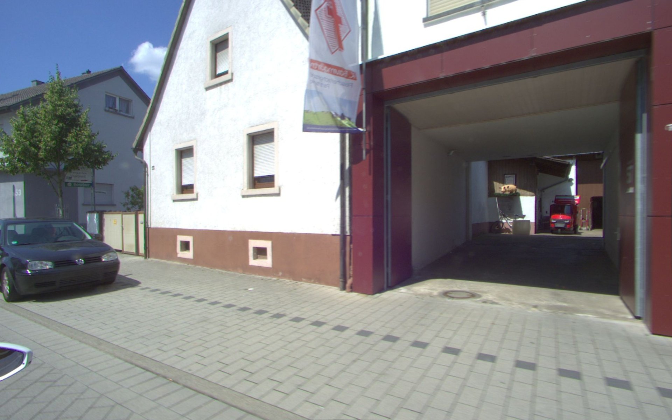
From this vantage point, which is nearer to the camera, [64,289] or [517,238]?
[64,289]

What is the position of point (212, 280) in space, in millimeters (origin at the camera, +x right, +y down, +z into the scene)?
(-2718, 1352, 7565)

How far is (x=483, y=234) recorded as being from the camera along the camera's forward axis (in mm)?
16693

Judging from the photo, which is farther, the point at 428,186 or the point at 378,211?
the point at 428,186

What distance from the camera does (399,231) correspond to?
22.8 ft

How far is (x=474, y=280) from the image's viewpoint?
24.0 ft

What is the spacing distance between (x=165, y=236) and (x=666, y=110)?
443 inches

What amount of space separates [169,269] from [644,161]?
31.7 feet

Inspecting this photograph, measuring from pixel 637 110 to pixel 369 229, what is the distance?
4179mm

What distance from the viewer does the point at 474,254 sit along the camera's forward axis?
11020 mm

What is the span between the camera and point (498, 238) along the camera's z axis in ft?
49.1

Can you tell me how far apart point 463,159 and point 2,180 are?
2349 centimetres

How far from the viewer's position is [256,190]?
8.00 meters

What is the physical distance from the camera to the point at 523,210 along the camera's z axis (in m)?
18.0

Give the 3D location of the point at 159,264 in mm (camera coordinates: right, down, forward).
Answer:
(-4949, 1303, 9630)

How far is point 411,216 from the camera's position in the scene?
25.3ft

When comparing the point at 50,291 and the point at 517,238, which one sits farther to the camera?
the point at 517,238

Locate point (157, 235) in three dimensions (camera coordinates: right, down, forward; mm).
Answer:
(-5596, 560, 10758)

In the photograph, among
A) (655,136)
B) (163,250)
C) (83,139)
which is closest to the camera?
(655,136)

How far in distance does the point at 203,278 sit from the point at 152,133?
19.0ft

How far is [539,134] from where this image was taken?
9141 millimetres

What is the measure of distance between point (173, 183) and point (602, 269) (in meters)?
11.7

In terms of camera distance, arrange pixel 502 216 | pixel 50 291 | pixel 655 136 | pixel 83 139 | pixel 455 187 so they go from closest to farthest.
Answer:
pixel 655 136
pixel 50 291
pixel 455 187
pixel 83 139
pixel 502 216
